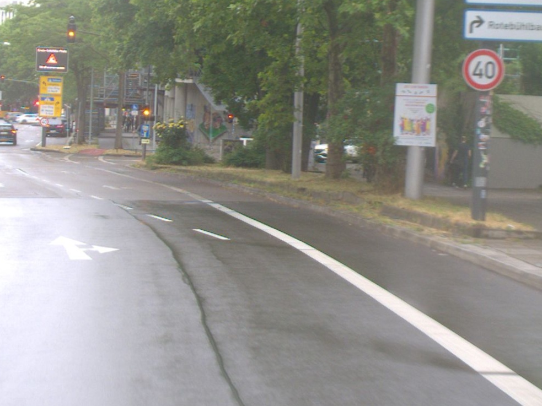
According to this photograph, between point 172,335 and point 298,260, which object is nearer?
point 172,335

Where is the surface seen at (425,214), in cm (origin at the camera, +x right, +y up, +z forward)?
(257, -19, 3166)

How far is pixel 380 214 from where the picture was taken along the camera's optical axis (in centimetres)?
3312

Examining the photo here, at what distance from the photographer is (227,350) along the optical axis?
13385 mm

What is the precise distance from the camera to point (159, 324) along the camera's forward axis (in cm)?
1490

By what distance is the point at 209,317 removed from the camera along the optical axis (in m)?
15.7

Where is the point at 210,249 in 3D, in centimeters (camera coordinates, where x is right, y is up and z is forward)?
(-77, -60, 2422)

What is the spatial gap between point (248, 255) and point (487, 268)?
9.98ft

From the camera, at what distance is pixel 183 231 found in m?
28.3

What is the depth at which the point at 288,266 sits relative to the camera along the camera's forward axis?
2142 centimetres

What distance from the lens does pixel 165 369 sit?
39.4 feet

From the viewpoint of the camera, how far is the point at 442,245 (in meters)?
27.0

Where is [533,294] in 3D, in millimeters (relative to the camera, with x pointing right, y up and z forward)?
(2587, -902, 18831)

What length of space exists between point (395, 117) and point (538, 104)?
30.7m

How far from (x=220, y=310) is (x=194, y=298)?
113 centimetres

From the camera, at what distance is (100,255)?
74.6 ft

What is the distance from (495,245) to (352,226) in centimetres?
693

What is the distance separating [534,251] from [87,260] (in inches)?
219

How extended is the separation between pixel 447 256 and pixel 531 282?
12.1ft
